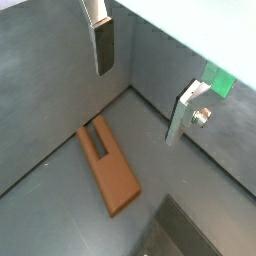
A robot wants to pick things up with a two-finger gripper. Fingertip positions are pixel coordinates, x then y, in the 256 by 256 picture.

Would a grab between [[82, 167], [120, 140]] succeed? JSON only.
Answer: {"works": true}

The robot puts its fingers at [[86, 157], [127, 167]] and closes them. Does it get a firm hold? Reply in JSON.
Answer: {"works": false, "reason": "too_narrow"}

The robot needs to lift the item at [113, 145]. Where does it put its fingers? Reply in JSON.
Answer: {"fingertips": [[86, 176], [124, 149]]}

